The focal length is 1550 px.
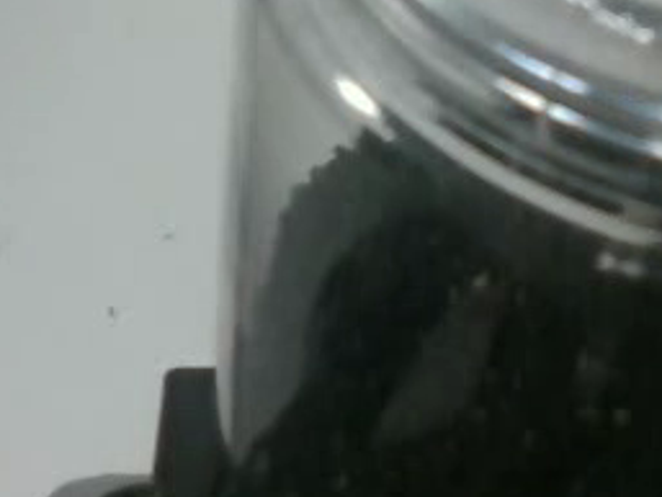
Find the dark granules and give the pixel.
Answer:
(537, 446)

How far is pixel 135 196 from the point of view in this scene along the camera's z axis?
475mm

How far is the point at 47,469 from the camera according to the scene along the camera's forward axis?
472mm

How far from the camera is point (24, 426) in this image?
48.3 centimetres

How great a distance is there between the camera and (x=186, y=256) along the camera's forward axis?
1.501 ft

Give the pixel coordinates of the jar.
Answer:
[614, 191]

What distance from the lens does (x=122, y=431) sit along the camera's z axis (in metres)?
0.457

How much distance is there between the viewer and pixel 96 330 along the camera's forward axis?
47.3 cm

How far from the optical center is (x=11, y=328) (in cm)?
49.7
